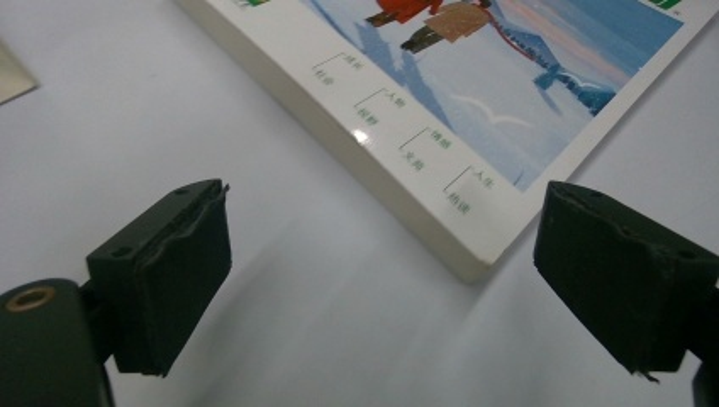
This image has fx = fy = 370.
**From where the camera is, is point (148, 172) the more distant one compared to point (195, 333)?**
yes

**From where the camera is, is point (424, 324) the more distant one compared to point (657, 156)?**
no

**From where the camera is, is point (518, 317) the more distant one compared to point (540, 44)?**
no

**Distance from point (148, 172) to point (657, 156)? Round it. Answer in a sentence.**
That's roughly 8 inches.

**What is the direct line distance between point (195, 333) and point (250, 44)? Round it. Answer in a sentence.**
It's about 4 inches.

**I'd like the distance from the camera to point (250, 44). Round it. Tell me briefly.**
Approximately 6 inches.

